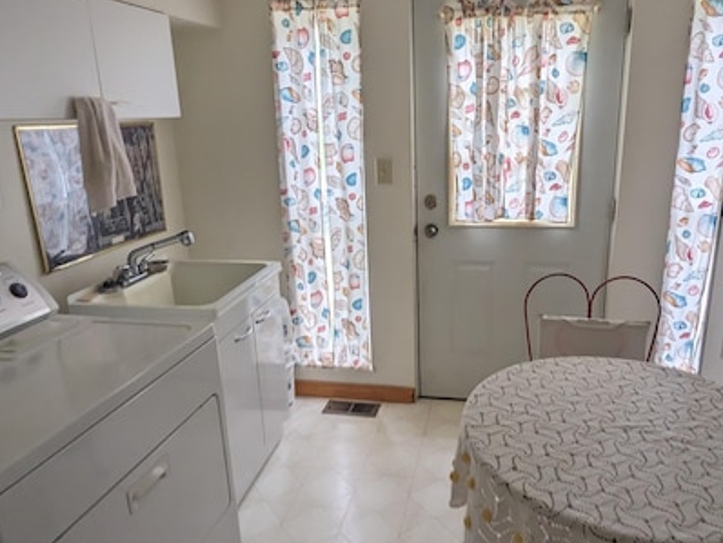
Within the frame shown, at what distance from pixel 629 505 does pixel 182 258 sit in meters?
2.51

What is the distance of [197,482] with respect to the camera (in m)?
1.64

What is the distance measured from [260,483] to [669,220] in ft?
7.36

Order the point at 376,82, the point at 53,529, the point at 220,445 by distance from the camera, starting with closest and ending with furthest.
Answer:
the point at 53,529 → the point at 220,445 → the point at 376,82

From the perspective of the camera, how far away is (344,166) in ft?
9.33

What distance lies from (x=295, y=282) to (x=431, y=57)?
1.35 metres

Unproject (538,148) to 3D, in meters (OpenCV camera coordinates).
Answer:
(0.85, -0.59, 2.62)

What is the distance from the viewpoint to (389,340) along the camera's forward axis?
10.0 feet

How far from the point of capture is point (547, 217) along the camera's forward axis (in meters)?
2.72

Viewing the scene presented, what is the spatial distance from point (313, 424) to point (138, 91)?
178cm

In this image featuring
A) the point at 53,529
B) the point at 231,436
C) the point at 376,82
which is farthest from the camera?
the point at 376,82

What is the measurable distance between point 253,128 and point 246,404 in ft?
4.71

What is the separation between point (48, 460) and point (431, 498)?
162 centimetres

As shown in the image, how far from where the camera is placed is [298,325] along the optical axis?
314 centimetres

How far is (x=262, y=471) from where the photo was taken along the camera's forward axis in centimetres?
259

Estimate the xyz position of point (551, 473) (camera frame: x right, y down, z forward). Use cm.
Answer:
(41, 43, 115)

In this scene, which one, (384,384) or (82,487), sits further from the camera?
(384,384)

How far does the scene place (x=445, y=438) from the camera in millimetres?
2777

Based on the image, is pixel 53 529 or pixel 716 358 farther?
pixel 716 358

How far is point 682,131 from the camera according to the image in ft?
7.95

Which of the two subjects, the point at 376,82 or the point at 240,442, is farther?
the point at 376,82

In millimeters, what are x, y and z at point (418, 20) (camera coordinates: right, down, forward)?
(279, -1190, 2661)

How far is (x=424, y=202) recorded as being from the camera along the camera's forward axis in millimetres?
2877
